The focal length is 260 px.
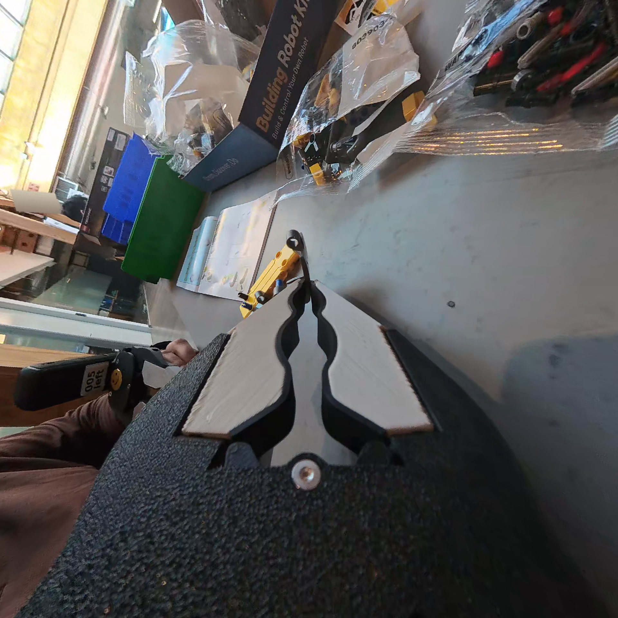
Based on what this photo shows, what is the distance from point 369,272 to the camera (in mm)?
150

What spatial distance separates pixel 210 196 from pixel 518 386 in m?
0.59

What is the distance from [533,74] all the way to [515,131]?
1.9cm

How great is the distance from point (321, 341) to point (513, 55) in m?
0.14

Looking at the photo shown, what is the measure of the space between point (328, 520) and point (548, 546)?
75 mm

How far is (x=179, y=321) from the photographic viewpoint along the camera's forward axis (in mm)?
3538

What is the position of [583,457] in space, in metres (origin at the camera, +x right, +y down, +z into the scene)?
(0.076, 0.041, 0.072)

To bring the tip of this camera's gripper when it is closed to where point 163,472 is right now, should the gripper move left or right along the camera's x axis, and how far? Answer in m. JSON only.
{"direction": "left", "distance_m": 0.031}

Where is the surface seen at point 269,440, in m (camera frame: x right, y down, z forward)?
(-0.011, 0.036, 0.071)

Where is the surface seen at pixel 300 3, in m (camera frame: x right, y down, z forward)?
(-0.008, -0.304, 0.258)

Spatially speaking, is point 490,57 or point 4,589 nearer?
point 490,57

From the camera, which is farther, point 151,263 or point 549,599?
point 151,263

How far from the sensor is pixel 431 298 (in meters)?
0.12

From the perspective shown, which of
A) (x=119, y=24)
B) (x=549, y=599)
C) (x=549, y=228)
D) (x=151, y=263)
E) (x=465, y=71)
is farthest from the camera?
(x=119, y=24)

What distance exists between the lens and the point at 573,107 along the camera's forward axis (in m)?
0.09

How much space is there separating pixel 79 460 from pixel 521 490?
1.894 feet

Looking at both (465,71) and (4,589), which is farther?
(4,589)

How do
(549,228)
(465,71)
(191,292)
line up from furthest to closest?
(191,292) > (465,71) > (549,228)

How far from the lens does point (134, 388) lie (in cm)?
30.7

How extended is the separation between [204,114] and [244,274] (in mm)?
269

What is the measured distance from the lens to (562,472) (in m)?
0.07

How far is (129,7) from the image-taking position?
186.35 inches

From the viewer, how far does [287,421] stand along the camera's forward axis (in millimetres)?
73

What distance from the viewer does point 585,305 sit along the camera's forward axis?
0.08 metres

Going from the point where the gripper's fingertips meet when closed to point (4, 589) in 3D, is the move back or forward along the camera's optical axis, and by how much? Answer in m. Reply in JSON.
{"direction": "forward", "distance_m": 0.066}

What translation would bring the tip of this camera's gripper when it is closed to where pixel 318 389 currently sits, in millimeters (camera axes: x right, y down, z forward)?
(6, 63, 5)

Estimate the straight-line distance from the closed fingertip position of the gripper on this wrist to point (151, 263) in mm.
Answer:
572
